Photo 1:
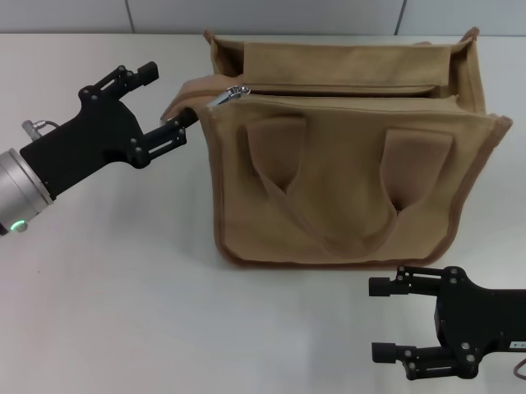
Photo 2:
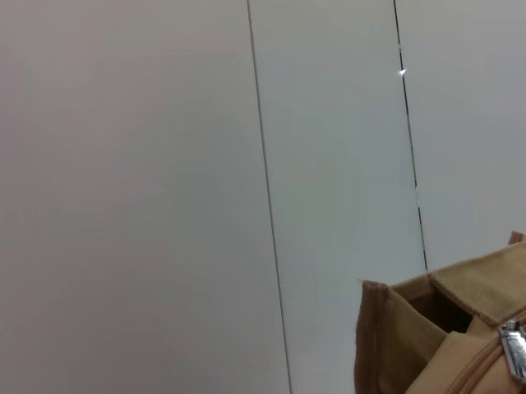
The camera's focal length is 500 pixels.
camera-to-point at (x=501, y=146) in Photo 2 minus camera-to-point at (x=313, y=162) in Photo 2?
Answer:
by 15.7 cm
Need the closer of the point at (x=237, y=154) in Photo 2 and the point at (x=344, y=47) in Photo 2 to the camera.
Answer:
The point at (x=237, y=154) in Photo 2 is the nearer one.
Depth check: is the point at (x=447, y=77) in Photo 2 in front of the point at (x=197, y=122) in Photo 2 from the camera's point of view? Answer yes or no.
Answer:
No
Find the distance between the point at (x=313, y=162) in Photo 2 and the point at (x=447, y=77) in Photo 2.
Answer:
roughly 33.8 cm
